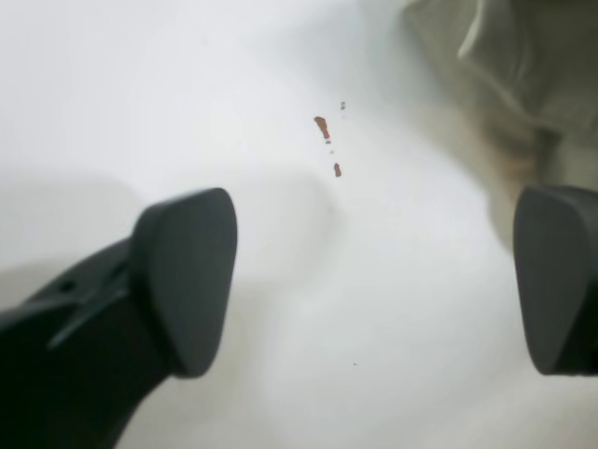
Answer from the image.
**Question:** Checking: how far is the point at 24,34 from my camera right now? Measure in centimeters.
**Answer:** ~17cm

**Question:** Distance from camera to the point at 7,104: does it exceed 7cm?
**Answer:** yes

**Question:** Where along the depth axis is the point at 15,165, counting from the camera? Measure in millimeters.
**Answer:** ~168mm

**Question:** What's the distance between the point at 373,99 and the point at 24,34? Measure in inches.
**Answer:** ~5in

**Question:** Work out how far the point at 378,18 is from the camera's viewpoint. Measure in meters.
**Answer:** ~0.17m

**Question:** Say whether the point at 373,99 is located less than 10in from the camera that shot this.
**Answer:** yes

